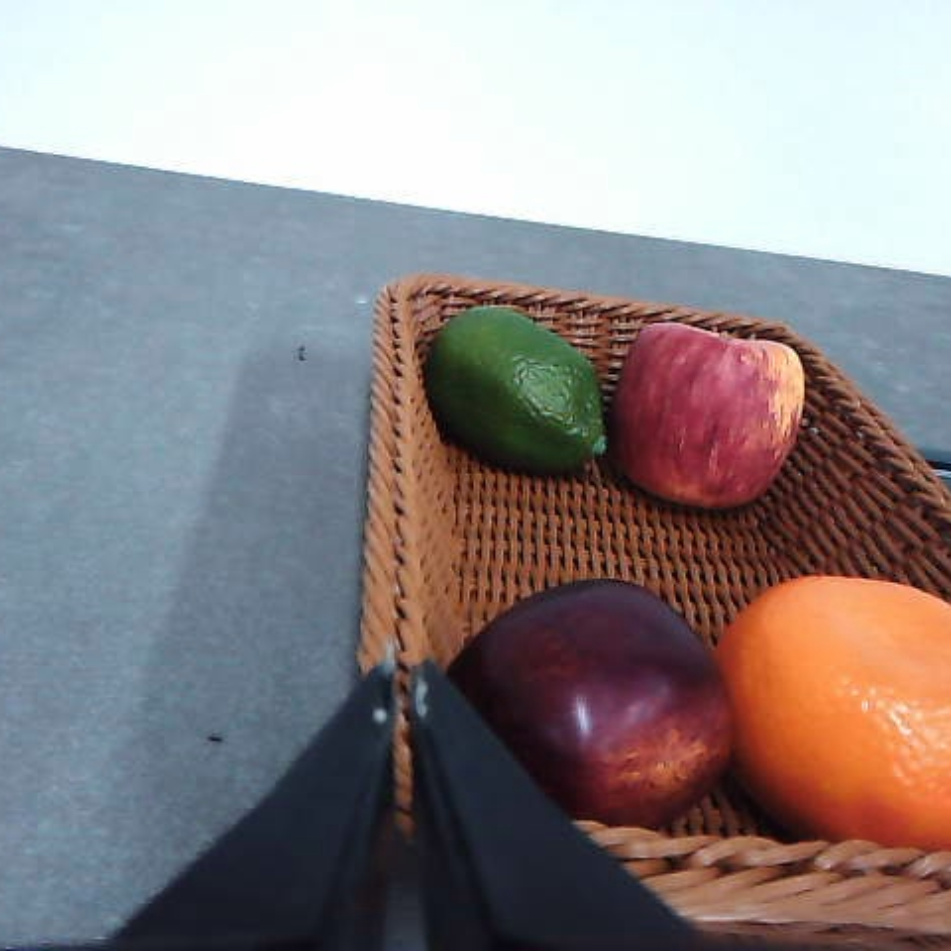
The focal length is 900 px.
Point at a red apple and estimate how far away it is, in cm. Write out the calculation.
Location: (706, 407)
Edges: (613, 401), (796, 434)
Size in the image = sqrt((796 - 613)^2 + (434 - 401)^2) = 186 px
True size: about 6.8 cm
Depth = focal length * true size / size in the image = 900 * 6.8 / 186 = 32.9 cm
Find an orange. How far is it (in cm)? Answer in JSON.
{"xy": [876, 702], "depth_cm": 20.9}
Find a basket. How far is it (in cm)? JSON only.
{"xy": [468, 535], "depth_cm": 33.2}
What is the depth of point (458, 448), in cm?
38.2
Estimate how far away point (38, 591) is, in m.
0.295
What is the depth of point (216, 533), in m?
0.332
